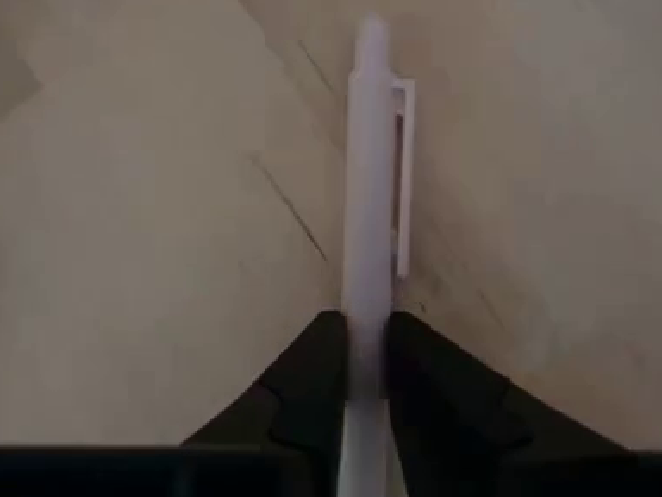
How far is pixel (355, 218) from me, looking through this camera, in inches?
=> 3.9
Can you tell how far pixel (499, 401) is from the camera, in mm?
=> 69
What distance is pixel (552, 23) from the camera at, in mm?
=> 104
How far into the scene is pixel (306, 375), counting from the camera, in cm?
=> 7.6
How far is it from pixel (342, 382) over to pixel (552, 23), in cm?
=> 7.7
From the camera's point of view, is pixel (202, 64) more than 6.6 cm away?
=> Yes
